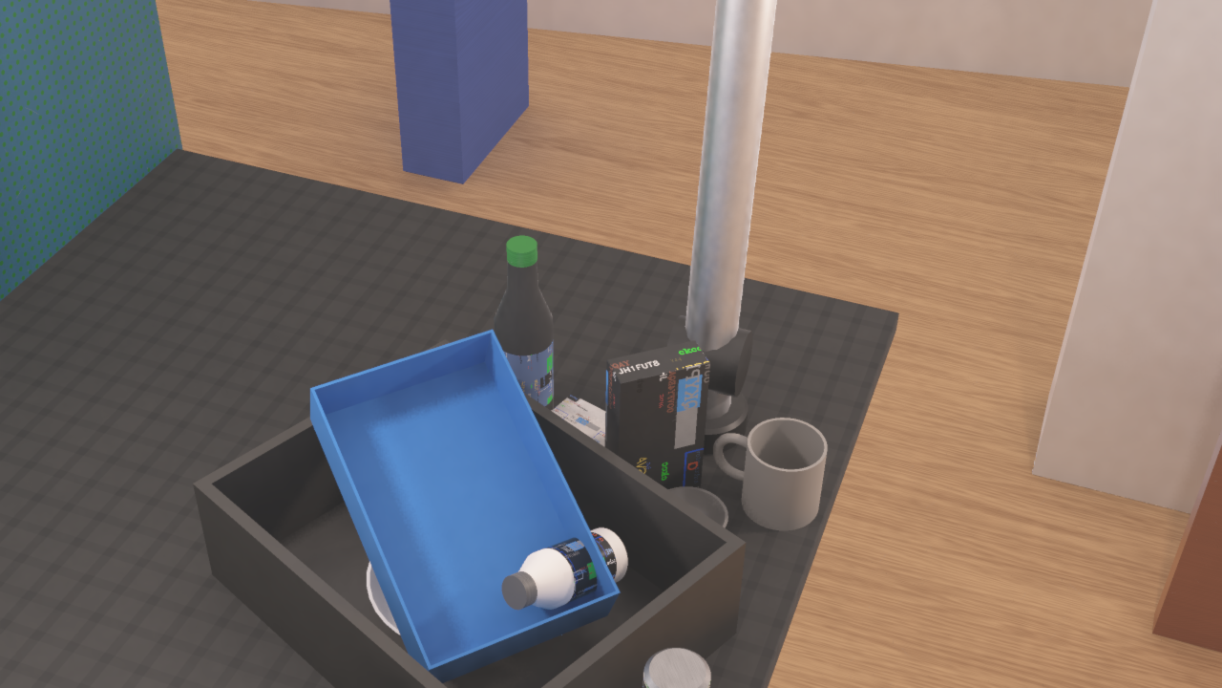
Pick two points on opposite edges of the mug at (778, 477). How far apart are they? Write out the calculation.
Real span ≈ 10.9 cm
Edge pixels: (761, 423), (795, 528)
Apparent span = √((795 − 761)² + (528 − 423)²) = 110 px
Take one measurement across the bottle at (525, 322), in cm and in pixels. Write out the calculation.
Real span ≈ 5.7 cm
Edge pixels: (495, 324), (552, 322)
Apparent span = √((552 − 495)² + (324 − 322)²) = 57 px
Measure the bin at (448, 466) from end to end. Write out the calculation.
Real span ≈ 28.4 cm
Edge pixels: (403, 358), (524, 649)
Apparent span = √((524 − 403)² + (649 − 358)²) = 315 px
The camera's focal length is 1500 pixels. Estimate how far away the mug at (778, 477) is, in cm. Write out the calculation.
Distance = focal length × real span ÷ apparent span = 1500 × 10.9 ÷ 110 = 148.6 cm
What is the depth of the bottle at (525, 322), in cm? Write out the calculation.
Distance = focal length × real span ÷ apparent span = 1500 × 5.7 ÷ 57 = 150.0 cm
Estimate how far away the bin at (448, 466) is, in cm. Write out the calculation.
Distance = focal length × real span ÷ apparent span = 1500 × 28.4 ÷ 315 = 135.2 cm
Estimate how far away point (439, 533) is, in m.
1.332
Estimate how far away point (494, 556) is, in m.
1.331
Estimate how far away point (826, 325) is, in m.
1.751
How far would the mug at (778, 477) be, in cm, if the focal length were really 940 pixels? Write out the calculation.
Distance = focal length × real span ÷ apparent span = 940 × 10.9 ÷ 110 = 93.1 cm
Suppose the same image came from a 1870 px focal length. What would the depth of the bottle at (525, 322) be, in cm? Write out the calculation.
Distance = focal length × real span ÷ apparent span = 1870 × 5.7 ÷ 57 = 187.0 cm
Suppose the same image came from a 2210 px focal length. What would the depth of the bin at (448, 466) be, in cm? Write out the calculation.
Distance = focal length × real span ÷ apparent span = 2210 × 28.4 ÷ 315 = 199.3 cm
